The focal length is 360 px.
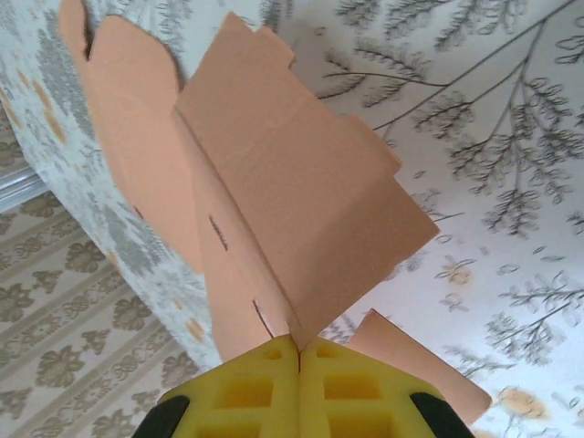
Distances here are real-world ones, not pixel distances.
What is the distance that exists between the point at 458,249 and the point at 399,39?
77mm

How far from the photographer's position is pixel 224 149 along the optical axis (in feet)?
0.37

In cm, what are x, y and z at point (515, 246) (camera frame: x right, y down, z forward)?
(7.3, 0.9, 11.7)

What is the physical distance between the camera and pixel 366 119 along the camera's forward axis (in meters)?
0.13

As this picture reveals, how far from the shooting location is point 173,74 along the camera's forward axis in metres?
0.19

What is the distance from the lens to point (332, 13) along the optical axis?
0.12 m

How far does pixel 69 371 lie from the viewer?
1.963ft

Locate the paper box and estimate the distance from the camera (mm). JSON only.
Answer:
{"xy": [292, 182], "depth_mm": 100}

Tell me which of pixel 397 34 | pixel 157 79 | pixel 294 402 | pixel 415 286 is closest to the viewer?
pixel 294 402

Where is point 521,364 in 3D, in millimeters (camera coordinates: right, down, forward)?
(92, 59, 143)

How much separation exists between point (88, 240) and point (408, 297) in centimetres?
70.1

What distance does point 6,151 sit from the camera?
0.61m

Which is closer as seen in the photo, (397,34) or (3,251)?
(397,34)

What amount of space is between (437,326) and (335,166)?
10.9 cm

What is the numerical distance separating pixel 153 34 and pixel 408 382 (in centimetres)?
19.7

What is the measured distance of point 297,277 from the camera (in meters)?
0.10

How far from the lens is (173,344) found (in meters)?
0.68

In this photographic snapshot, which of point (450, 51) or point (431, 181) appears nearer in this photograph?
point (450, 51)
